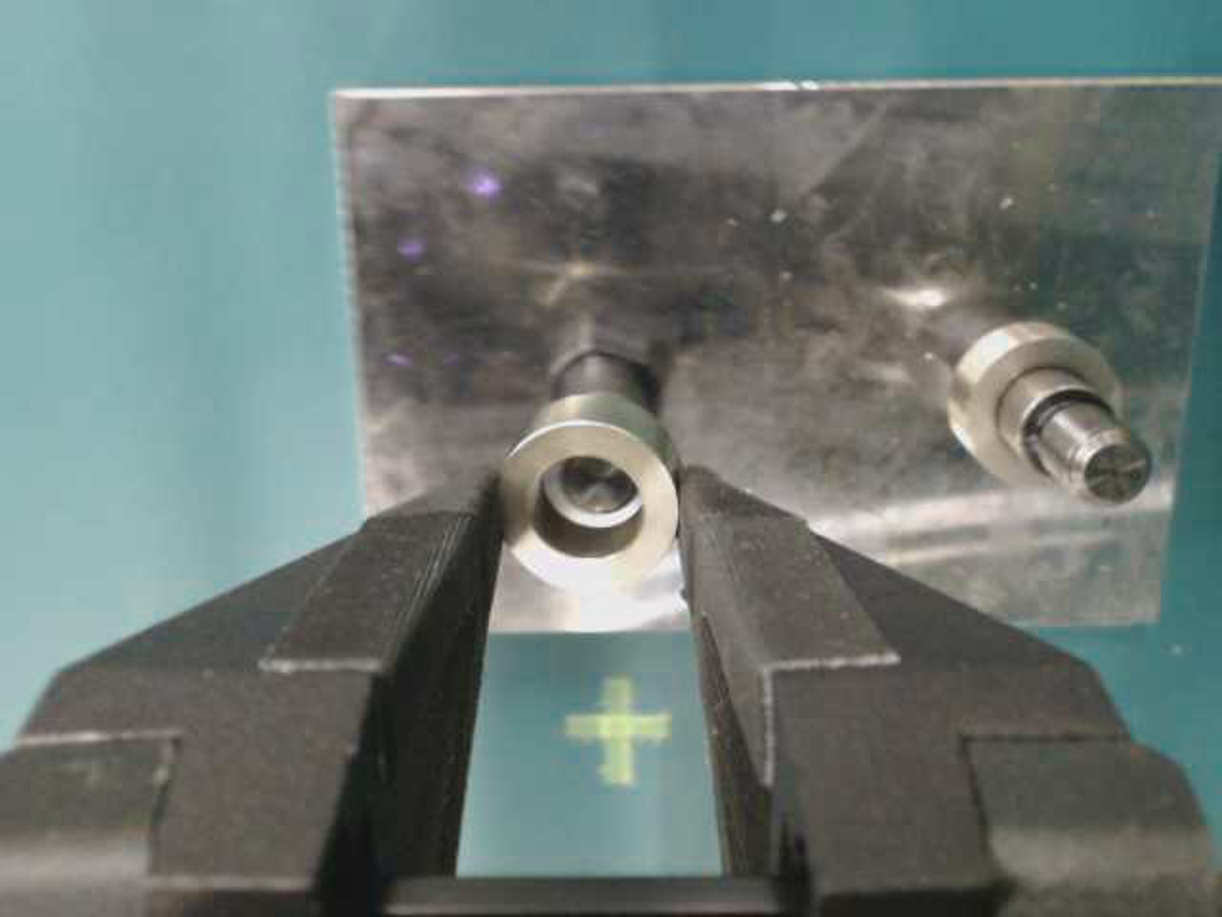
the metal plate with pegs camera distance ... 21.1 cm
